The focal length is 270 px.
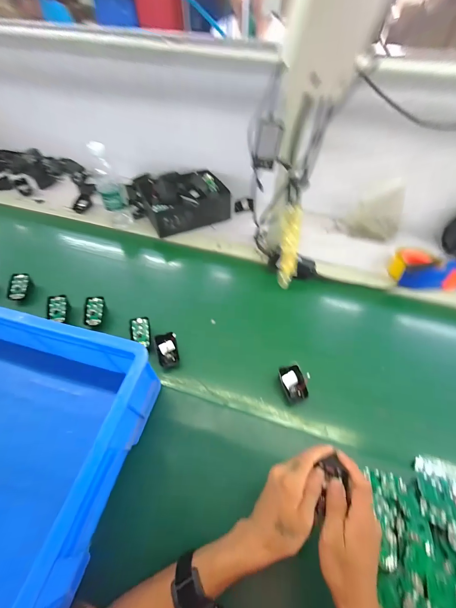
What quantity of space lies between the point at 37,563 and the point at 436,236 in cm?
108.3

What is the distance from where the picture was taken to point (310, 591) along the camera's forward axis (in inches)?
15.61

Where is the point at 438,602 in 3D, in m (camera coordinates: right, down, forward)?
(0.265, 0.375, 0.335)

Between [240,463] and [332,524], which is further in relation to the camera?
[240,463]

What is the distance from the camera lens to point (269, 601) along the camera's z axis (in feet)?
1.264

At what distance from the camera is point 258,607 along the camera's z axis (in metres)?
0.379

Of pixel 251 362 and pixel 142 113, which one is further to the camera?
pixel 142 113

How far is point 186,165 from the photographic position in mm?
1868

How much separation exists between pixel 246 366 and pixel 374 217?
67.5 cm

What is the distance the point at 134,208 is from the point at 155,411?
0.641m

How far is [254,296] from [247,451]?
2.153 ft

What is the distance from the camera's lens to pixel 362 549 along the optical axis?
292mm

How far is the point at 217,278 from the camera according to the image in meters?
1.064

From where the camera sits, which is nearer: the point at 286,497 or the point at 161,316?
the point at 286,497

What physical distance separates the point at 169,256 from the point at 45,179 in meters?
0.626

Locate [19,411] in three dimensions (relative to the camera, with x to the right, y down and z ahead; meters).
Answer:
(-0.443, 0.227, 0.565)

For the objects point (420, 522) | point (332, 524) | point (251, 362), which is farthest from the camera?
point (251, 362)

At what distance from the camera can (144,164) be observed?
1.787 metres

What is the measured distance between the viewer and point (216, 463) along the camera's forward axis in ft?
1.578

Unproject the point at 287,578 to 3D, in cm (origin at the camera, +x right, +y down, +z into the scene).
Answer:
(9.1, 41.7, 40.4)

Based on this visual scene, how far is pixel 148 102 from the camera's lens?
63.32 inches

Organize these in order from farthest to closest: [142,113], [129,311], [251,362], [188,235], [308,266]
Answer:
[142,113] → [251,362] → [129,311] → [188,235] → [308,266]

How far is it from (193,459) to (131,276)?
2.116 feet
